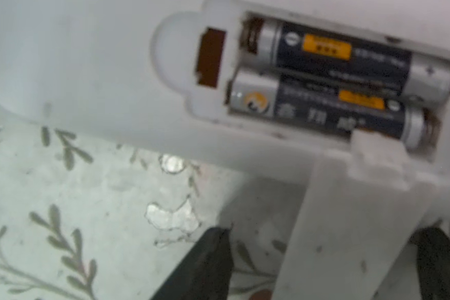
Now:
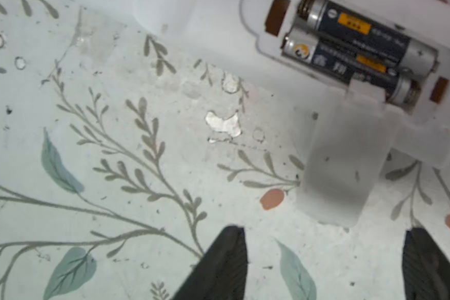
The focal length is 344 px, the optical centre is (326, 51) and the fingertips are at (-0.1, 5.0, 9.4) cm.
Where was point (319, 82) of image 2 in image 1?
[290, 143]
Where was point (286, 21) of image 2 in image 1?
[225, 63]
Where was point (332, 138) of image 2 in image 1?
[327, 222]
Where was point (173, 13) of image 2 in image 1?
[55, 85]
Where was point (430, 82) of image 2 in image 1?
out of view
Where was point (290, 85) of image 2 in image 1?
[249, 155]
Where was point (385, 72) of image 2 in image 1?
[384, 108]
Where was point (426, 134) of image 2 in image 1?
out of view
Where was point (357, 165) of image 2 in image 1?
[363, 252]
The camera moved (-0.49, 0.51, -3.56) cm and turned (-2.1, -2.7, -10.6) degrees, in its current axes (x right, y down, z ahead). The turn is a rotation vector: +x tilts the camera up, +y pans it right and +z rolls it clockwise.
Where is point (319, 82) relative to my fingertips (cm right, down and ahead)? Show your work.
Match in image 1: (290, 143)
Lens distortion: small
Without the rotation = (290, 143) rotated by (2.1, 2.7, 10.6) degrees = (292, 123)
Disparity in y = 123 - 82 = 41 px
Pixels from centre = 123 - 51 = 72 px
Depth = (focal length * move down - pixels from centre * move ahead) / disparity = (344 * 0.51 - 72 * (-3.56)) / 41 = (175.44 - (-256.32)) / 41 = 431.76 / 41 = 10.5 cm
Right of the camera = (x - centre x) * depth / focal length = (319 - 326) * 10.5 / 344 = -0.2 cm
Down from the camera = (y - centre y) * depth / focal length = (82 - 51) * 10.5 / 344 = 0.9 cm
From the fingertips = (right, down, depth) - fingertips = (-0.2, 0.9, 10.5) - (-0.1, 5.0, 9.4) = (-0.1, -4.1, 1.1) cm
Between the fingers? no
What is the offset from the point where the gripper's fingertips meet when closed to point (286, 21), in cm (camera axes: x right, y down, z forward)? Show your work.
Match in image 1: (225, 63)
Lens distortion: small
Without the rotation = (225, 63) rotated by (2.1, 2.7, 10.6) degrees = (243, 33)
Disparity in x = 243 - 286 = -43 px
Pixels from centre = 243 - 326 = -83 px
Depth = (focal length * move right - pixels from centre * move ahead) / disparity = (344 * (-0.49) - (-83) * (-3.56)) / (-43) = (-168.56 - 295.48) / (-43) = -464.04 / (-43) = 10.8 cm
Right of the camera = (x - centre x) * depth / focal length = (286 - 326) * 10.8 / 344 = -1.3 cm
Down from the camera = (y - centre y) * depth / focal length = (21 - 51) * 10.8 / 344 = -0.9 cm
From the fingertips = (right, down, depth) - fingertips = (-1.3, -0.9, 10.8) - (-0.1, 5.0, 9.4) = (-1.2, -5.9, 1.4) cm
Between the fingers? no
